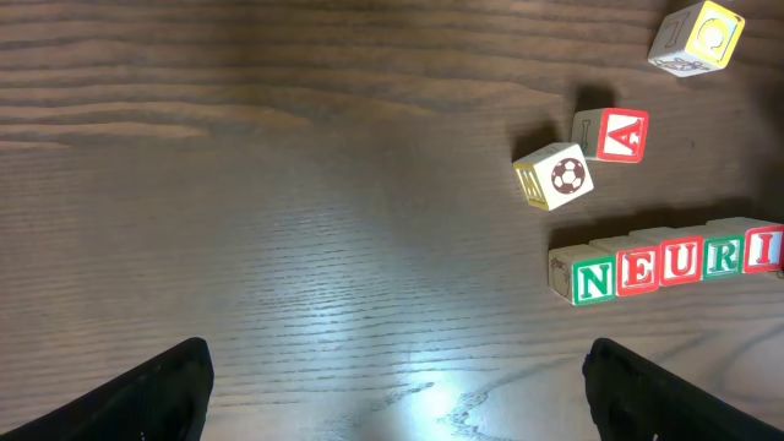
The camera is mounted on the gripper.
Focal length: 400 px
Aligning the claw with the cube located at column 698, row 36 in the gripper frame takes 176 millimetres to the right and 68 millimetres up.
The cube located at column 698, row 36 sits 227 millimetres from the camera.
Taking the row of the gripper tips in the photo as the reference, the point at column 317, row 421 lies below it.
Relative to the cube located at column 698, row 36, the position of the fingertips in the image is lower.
